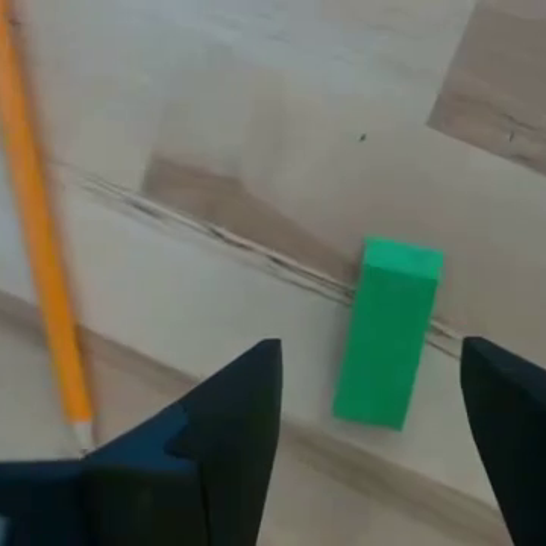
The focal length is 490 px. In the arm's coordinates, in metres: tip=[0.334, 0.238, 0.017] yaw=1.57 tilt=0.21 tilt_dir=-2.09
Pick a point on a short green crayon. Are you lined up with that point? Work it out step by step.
Short green crayon: at (385, 352)
Spot straight below the gripper: (384, 326)
Error right in the image ≈ 0.000 m
Error up in the image ≈ -0.007 m
Image right, in the arm's axes = (cos(yaw), sin(yaw)) = (cos(1.57), sin(1.57)) = (0.001, 1.000)
Image up, in the arm's axes = (-sin(yaw), cos(yaw)) = (-1.000, 0.001)
Move = error right * image right + error up * image up = 0.000 * (0.001, 1.000) + (-0.007) * (-1.000, 0.001) = (0.007, 0.000) m
New position = tip + move = (0.334, 0.238) + (0.007, 0.000) = (0.341, 0.238) m
Length of the move = sqrt(0.007^2 + 0.000^2) = 0.007 m
Lined up (within 0.02 m)? 0.007 < 0.02, so yes
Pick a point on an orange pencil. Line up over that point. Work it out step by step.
Orange pencil: at (34, 213)
Spot straight below the gripper: (384, 326)
Error right in the image ≈ -0.096 m
Error up in the image ≈ 0.028 m
Image right, in the arm's axes = (cos(yaw), sin(yaw)) = (cos(1.57), sin(1.57)) = (0.001, 1.000)
Image up, in the arm's axes = (-sin(yaw), cos(yaw)) = (-1.000, 0.001)
Move = error right * image right + error up * image up = -0.096 * (0.001, 1.000) + 0.028 * (-1.000, 0.001) = (-0.028, -0.096) m
New position = tip + move = (0.334, 0.238) + (-0.028, -0.096) = (0.306, 0.142) m
Length of the move = sqrt((-0.028)^2 + (-0.096)^2) = 0.100 m
Already lined up (within 0.02 m)? 0.100 >= 0.02, so no
